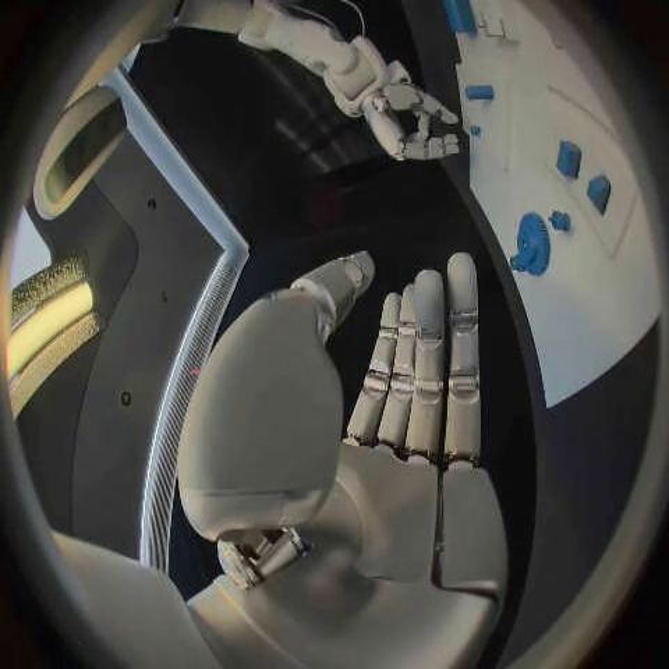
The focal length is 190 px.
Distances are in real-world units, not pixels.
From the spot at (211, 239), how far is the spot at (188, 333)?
0.83 meters.
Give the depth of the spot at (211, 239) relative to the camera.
1.59 meters.
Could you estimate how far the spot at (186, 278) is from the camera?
1.34 meters.
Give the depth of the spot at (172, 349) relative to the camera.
1.19 meters.
